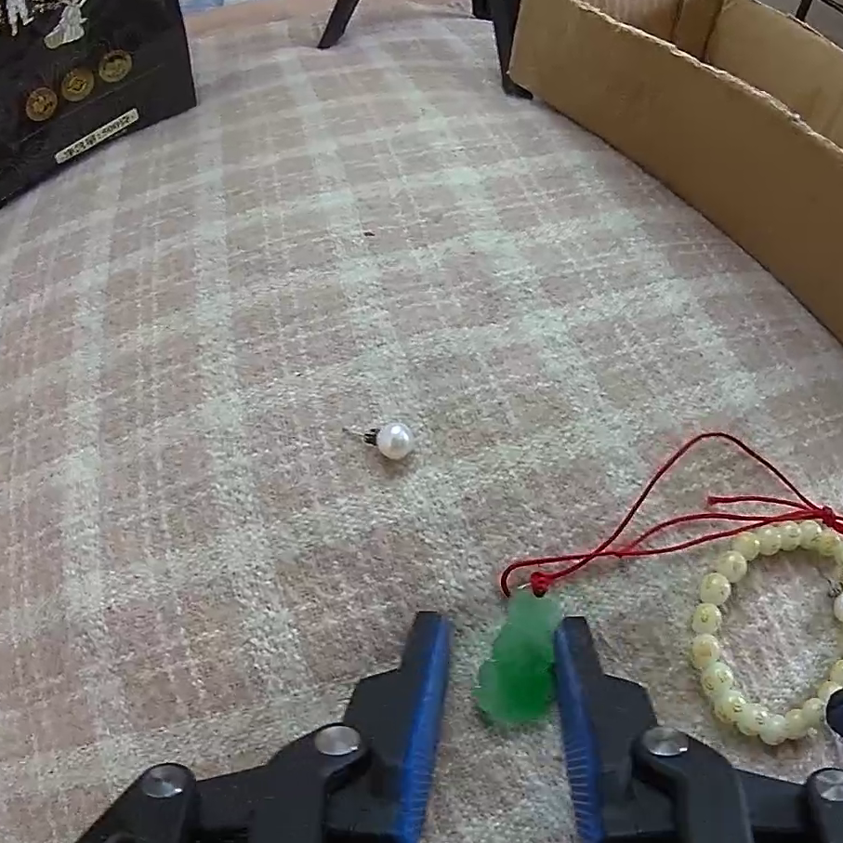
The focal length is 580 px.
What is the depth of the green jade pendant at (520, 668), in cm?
12.4
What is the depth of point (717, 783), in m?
0.068
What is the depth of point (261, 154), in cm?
19.2
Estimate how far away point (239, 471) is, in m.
0.132
